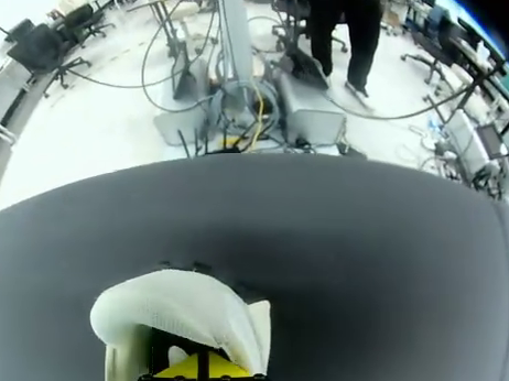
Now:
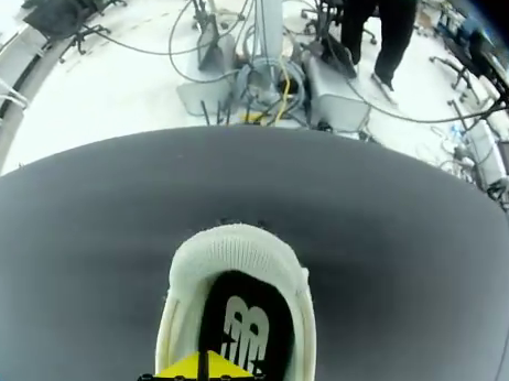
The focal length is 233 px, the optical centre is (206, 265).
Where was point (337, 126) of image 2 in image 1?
[315, 140]
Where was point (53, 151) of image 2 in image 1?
[40, 188]
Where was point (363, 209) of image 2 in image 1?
[328, 228]
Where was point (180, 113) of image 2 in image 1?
[159, 145]
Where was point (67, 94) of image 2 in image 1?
[52, 129]
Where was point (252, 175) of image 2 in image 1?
[206, 208]
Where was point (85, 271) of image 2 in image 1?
[58, 313]
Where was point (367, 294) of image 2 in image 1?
[340, 319]
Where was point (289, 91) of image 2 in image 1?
[263, 112]
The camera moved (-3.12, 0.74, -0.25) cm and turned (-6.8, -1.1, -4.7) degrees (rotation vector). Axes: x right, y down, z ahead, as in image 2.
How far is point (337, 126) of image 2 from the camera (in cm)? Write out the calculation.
Match in image 1: (315, 140)
Lens distortion: too large to triangulate
Depth ≈ 74.6 cm
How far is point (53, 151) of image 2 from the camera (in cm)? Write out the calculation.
Match in image 1: (40, 188)
Lens distortion: too large to triangulate
Depth ≈ 126.9 cm
